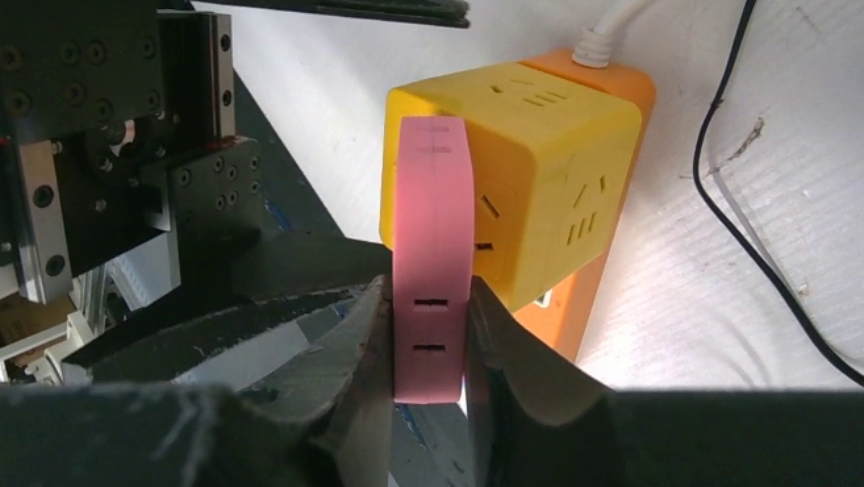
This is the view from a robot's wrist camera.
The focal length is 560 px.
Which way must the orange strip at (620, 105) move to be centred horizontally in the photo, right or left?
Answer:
left
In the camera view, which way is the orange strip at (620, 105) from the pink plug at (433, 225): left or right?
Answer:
right
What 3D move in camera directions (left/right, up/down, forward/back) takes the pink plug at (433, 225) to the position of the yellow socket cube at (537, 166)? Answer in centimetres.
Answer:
right 2.7, then up 1.5, then forward 2.7
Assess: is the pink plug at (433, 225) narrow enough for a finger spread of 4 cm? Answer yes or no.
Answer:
Yes.
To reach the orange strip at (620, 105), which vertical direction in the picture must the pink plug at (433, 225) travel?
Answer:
up
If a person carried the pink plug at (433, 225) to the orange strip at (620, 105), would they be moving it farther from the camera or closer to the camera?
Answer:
farther
